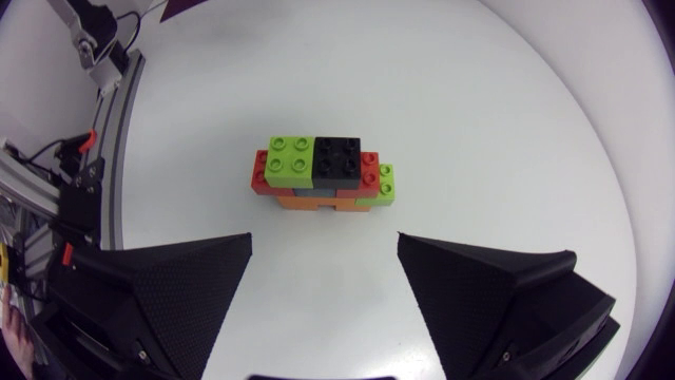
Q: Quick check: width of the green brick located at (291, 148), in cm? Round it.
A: 3
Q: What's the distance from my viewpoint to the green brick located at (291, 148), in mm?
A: 163
